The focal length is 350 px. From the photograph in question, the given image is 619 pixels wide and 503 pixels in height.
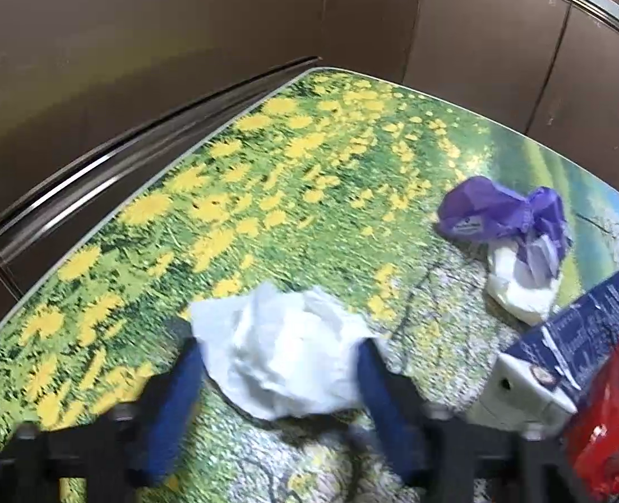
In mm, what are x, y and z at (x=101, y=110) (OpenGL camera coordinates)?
(-191, 134, -259)

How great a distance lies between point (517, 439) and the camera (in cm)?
6.6

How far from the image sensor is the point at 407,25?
0.839 metres

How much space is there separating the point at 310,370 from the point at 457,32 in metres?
1.103

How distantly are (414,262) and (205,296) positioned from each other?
4.62 inches

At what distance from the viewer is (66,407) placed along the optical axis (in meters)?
0.114

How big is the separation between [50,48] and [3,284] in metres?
0.220

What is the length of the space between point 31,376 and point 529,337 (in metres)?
0.226

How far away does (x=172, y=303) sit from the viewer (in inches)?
6.26

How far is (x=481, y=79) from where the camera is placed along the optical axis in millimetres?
885

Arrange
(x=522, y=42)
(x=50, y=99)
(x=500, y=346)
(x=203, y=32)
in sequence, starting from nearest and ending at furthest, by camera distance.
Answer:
(x=500, y=346), (x=50, y=99), (x=203, y=32), (x=522, y=42)

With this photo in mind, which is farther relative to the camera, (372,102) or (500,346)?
(372,102)

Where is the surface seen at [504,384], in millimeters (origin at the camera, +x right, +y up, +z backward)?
(70, -47, -102)

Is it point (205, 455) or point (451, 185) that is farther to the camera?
point (451, 185)

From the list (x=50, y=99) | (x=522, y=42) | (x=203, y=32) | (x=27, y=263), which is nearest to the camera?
(x=50, y=99)

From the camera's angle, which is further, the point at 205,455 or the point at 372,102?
the point at 372,102

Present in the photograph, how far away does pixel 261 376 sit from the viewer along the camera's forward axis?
126mm

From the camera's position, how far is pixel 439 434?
6.9 centimetres

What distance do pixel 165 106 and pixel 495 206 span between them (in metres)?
0.329

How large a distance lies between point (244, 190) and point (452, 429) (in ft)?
0.619

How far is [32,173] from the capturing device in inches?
8.82

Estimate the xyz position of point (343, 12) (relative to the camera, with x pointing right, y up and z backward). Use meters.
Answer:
(0.073, 0.444, -0.529)

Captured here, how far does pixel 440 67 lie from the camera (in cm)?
93.6
